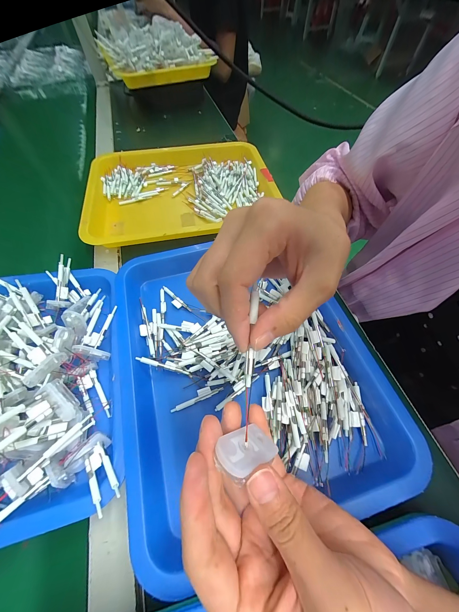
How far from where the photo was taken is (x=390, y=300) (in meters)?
0.25

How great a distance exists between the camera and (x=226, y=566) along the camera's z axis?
3.86 inches

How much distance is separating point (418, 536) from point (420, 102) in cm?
33.2

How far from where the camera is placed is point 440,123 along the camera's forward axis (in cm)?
17.5

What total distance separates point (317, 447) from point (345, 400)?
0.06 m

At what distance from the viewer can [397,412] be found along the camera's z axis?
0.730ft

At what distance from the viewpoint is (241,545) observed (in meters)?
0.11

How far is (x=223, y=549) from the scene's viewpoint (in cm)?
10.3

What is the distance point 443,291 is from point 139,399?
0.31 m

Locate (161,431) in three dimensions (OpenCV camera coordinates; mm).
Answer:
(-70, 130, 235)

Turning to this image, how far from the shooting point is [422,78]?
0.18 meters

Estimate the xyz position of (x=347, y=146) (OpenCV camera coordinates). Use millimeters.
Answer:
(140, -190, 269)

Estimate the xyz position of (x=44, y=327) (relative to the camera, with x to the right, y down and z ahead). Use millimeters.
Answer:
(-203, 23, 248)

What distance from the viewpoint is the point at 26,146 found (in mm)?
817

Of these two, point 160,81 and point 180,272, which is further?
point 160,81

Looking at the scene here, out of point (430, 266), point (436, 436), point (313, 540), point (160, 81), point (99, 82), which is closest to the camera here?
point (313, 540)

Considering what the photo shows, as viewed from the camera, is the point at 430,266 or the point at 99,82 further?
the point at 99,82

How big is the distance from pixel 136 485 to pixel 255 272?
0.21 metres

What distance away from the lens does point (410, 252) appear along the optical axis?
21.5 centimetres

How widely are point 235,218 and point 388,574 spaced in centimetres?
19.4

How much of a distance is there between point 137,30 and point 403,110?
75.6 centimetres

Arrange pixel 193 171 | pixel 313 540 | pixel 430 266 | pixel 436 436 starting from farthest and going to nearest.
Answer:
pixel 193 171, pixel 436 436, pixel 430 266, pixel 313 540
